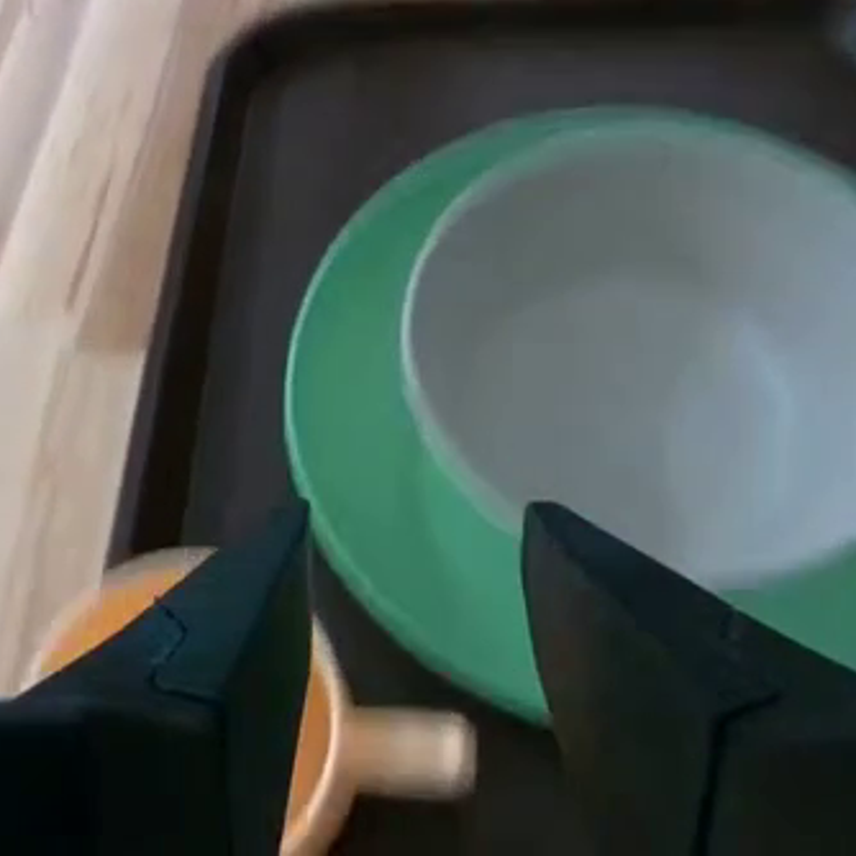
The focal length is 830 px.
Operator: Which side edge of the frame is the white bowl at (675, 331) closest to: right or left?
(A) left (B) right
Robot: B
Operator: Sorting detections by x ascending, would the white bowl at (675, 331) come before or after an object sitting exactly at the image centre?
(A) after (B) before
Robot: A
